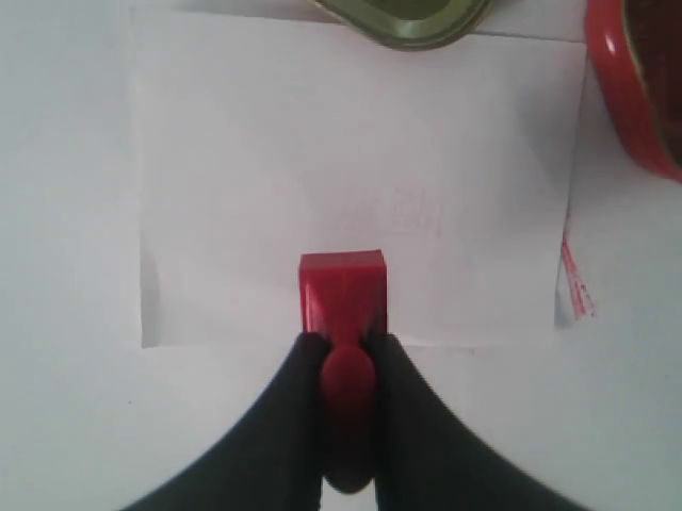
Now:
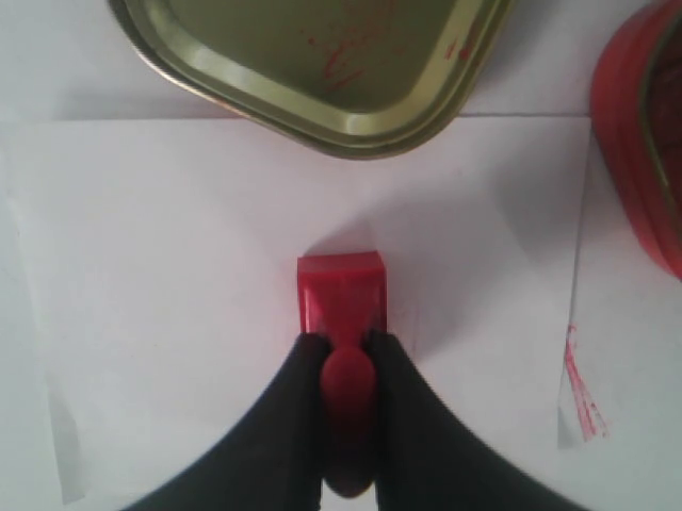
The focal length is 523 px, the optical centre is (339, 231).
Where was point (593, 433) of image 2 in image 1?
[582, 313]
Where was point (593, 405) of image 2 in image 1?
[583, 286]
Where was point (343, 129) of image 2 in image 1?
[396, 33]
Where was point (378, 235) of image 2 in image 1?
[416, 126]
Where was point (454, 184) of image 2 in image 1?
[476, 87]
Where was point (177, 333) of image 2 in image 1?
[250, 200]
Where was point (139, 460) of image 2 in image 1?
[208, 313]
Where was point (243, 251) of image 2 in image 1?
[308, 133]
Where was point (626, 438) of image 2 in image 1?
[611, 320]
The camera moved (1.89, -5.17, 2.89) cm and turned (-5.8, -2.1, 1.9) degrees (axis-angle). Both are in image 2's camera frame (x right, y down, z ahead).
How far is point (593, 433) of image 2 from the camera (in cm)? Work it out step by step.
In image 1: (582, 313)
Lens distortion: small
Corrected for the turn = (582, 313) rotated by (5.8, 2.1, -1.9) degrees = (605, 252)
Parallax in y = 252 - 433 = -181 px
Pixels from centre = 252 - 231 = 21 px
Depth = (focal length * move down - pixels from centre * move ahead) / parallax = (523 * (-5.17) - 21 * 2.89) / (-181) = (-2703.91 - 60.69) / (-181) = -2764.6 / (-181) = 15.3 cm
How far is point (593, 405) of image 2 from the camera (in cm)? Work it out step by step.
In image 1: (583, 286)
Lens distortion: small
Corrected for the turn = (583, 286) rotated by (5.8, 2.1, -1.9) degrees = (606, 225)
Parallax in y = 225 - 405 = -180 px
Pixels from centre = 225 - 231 = -6 px
Depth = (focal length * move down - pixels from centre * move ahead) / parallax = (523 * (-5.17) - (-6) * 2.89) / (-180) = (-2703.91 - (-17.34)) / (-180) = -2686.57 / (-180) = 14.9 cm
